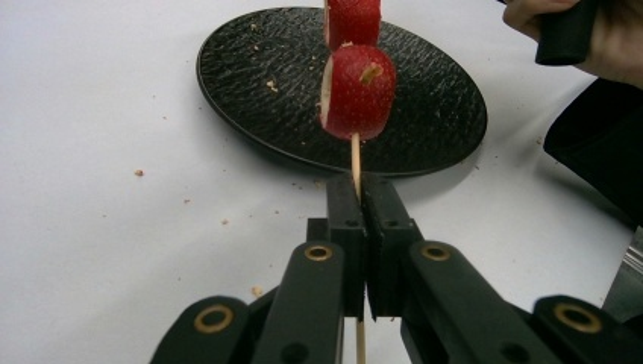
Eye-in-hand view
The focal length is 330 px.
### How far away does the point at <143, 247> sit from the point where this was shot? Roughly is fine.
About 6 inches.

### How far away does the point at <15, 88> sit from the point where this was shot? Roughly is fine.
About 8 inches.

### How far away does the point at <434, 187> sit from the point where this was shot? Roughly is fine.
About 8 inches.

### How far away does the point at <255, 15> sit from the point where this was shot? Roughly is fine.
About 11 inches.

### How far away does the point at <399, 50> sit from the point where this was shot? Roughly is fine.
About 11 inches.

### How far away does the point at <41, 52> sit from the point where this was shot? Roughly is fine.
About 9 inches.

